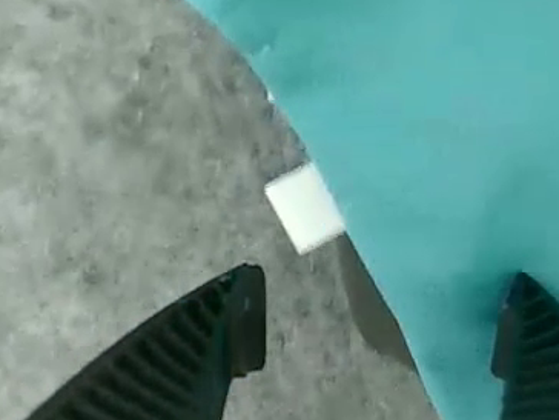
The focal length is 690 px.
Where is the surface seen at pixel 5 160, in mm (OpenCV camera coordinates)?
(-63, -11, 162)

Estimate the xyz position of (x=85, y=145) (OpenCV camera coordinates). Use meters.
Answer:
(-0.044, -0.015, 0.159)

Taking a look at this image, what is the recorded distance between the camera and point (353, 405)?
18.9 cm

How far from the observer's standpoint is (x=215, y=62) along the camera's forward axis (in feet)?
0.486

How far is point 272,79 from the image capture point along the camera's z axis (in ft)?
0.401

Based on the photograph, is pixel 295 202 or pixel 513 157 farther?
pixel 295 202

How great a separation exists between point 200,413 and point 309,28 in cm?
6.6

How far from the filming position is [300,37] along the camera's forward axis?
0.121m

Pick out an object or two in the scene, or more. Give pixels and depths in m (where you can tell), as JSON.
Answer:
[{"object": "small white tag", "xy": [304, 208], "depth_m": 0.160}, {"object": "teal shirt", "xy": [501, 36], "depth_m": 0.125}, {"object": "dark strip", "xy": [370, 305]}]

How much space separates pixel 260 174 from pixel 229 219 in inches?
0.55

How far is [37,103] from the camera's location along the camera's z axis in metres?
0.155

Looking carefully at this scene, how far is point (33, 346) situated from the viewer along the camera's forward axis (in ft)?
0.611

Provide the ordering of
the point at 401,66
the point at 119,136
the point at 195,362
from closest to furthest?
the point at 195,362, the point at 401,66, the point at 119,136

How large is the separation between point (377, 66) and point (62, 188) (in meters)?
0.082

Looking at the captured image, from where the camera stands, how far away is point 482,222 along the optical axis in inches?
5.19

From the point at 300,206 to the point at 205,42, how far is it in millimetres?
43

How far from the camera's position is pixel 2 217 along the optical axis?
0.169 m

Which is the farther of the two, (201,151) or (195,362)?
(201,151)
